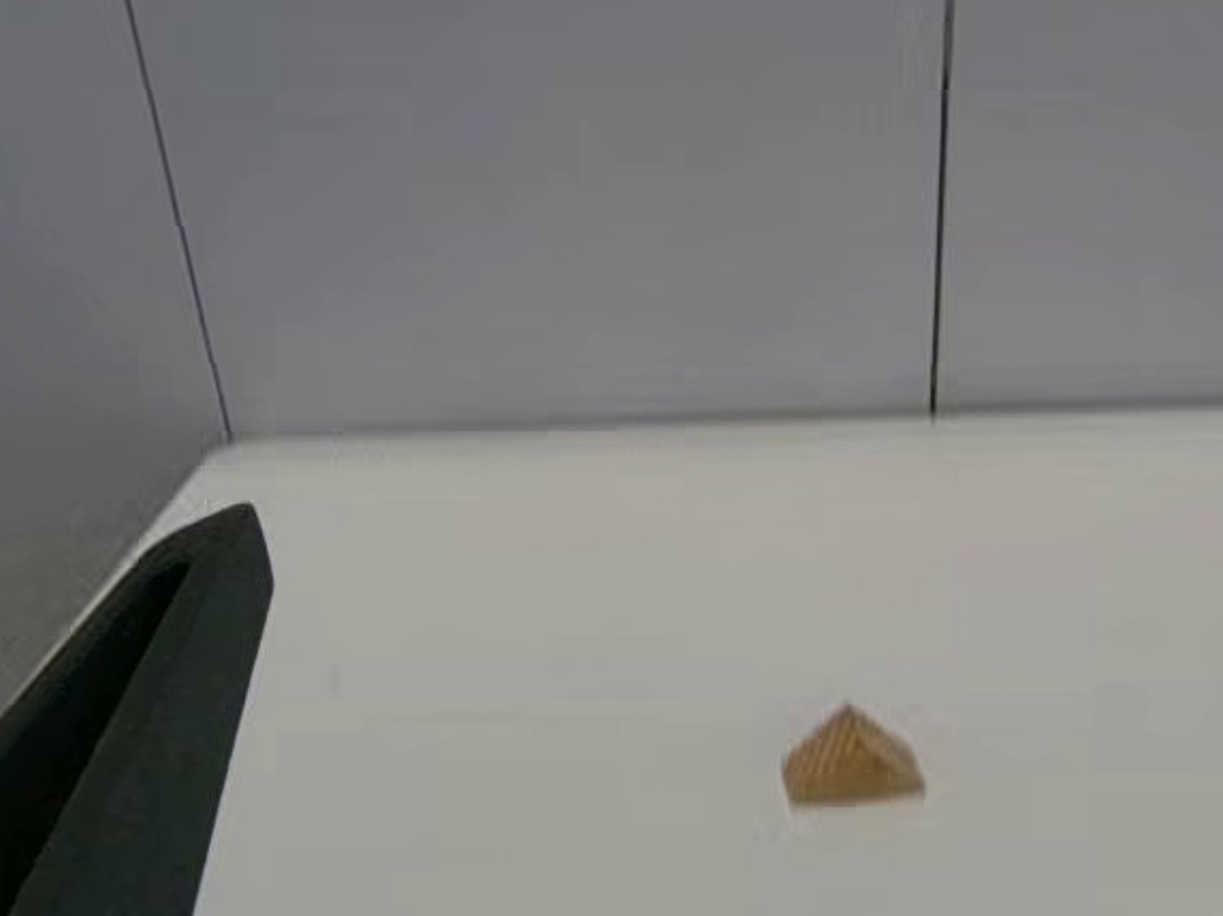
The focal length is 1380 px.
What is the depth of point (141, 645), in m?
0.103
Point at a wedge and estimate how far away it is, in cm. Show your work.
Pixel: (852, 761)
Opposite edges: (787, 759), (913, 752)
Apparent size = sqrt((913 - 787)^2 + (759 - 752)^2) = 126 px
True size: about 4.5 cm
Distance from the camera = focal length * true size / apparent size = 1380 * 4.5 / 126 = 49.3 cm
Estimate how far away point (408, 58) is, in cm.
67.0
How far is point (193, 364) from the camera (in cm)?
76.0
